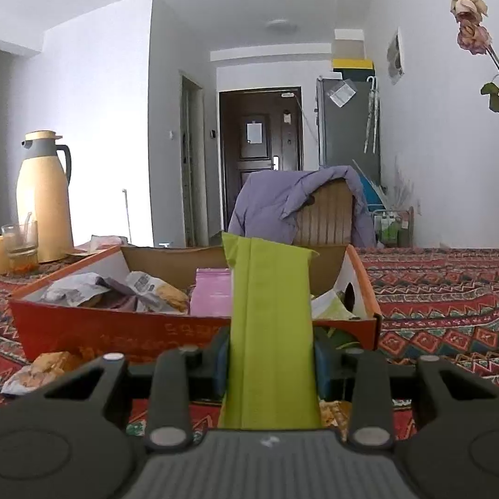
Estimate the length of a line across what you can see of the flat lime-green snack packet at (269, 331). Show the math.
True span ≈ 2.9 cm
Edges: (229, 331), (313, 333)
Apparent span = √((313 - 229)² + (333 - 331)²) = 84 px
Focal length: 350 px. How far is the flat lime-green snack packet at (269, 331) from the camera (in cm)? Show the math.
Distance from the camera = focal length × true span / apparent span = 350 × 2.9 / 84 = 12.1 cm
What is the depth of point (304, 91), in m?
4.510
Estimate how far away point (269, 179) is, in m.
1.330
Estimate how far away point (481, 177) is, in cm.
108.3
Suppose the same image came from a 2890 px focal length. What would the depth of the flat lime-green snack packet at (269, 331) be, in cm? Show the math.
Distance from the camera = focal length × true span / apparent span = 2890 × 2.9 / 84 = 99.8 cm
